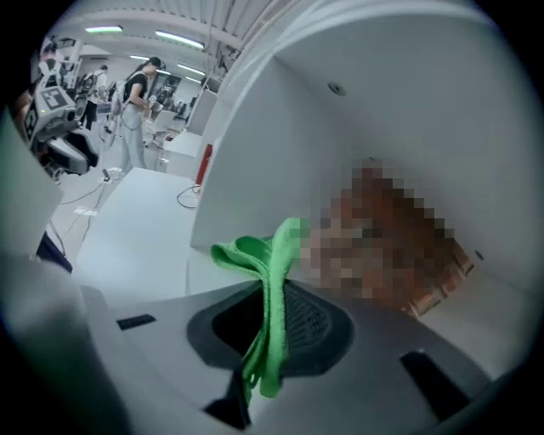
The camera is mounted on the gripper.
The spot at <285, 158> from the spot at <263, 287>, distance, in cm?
12.3
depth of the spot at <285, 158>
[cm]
12.6
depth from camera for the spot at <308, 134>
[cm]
11.6
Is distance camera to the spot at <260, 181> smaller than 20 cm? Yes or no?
yes
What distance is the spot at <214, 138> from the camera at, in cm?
63.0
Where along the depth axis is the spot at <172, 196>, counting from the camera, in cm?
54.7
